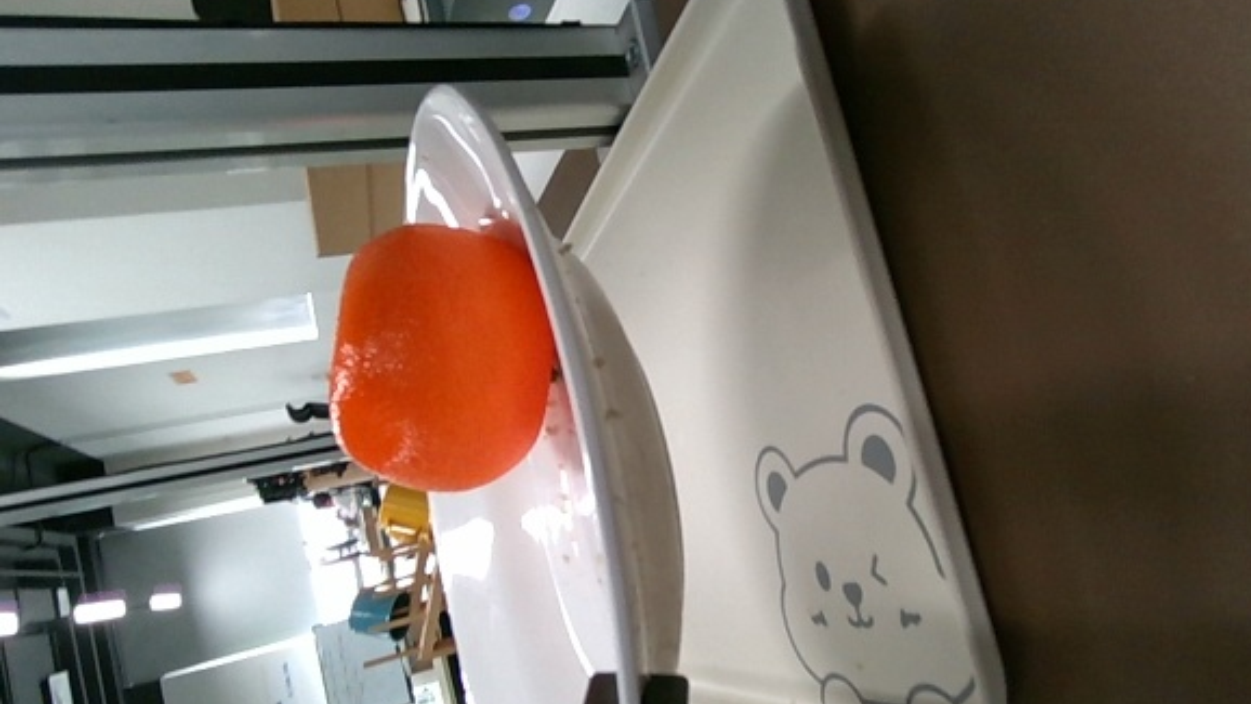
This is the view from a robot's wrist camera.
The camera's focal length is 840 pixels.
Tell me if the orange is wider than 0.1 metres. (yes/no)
no

